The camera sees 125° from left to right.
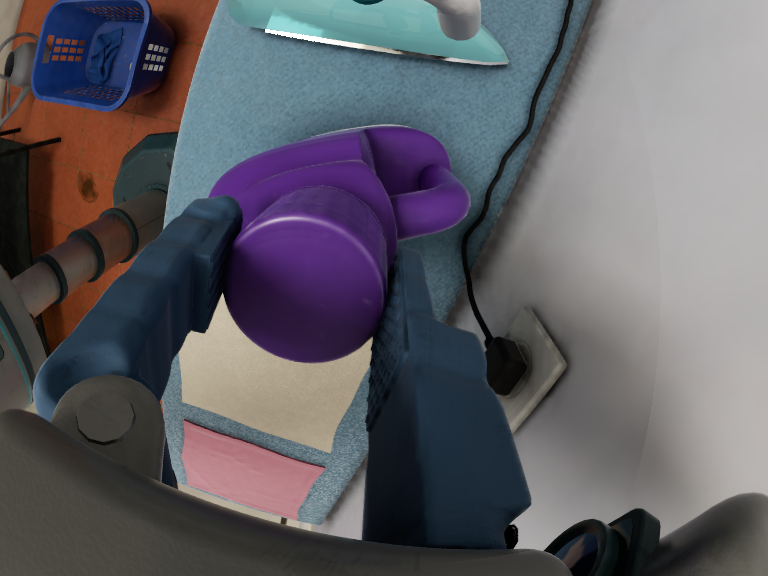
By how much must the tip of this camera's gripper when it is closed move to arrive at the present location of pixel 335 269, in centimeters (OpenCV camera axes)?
(-1.5, -0.2, -3.7)

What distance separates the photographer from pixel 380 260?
112mm

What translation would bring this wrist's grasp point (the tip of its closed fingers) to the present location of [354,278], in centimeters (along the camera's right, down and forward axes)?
(-0.9, 0.1, -3.6)

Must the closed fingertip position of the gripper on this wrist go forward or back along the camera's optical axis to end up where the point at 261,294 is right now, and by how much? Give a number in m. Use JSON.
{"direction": "back", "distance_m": 0.033}

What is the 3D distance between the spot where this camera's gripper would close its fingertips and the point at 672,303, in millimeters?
162

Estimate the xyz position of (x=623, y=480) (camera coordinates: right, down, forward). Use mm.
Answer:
(131, 105, 141)

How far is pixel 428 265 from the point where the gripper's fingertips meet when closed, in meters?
0.281

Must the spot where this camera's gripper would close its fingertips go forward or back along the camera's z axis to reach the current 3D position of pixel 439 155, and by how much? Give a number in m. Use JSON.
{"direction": "forward", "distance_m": 0.105}

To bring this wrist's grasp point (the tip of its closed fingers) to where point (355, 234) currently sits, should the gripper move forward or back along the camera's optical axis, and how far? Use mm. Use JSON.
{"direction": "back", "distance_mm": 41}

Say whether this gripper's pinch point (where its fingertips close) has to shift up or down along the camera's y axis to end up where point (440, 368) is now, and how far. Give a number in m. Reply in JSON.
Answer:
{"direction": "down", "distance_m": 0.021}

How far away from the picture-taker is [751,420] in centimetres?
8.3

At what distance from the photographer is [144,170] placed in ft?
3.069

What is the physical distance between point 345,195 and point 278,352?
64mm

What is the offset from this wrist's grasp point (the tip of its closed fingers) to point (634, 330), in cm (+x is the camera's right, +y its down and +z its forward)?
(15.2, 2.9, 3.0)

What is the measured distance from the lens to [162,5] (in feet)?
2.692

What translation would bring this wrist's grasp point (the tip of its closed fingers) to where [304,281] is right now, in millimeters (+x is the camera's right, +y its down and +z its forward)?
(-25, 2, -35)

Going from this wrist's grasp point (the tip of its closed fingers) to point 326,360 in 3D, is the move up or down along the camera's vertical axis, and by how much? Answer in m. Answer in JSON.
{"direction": "down", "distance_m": 0.030}

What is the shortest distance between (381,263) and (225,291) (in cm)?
5.3

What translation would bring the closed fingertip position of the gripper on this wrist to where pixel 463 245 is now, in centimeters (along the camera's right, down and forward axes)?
(9.1, -4.5, 24.9)

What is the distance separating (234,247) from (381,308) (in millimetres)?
51
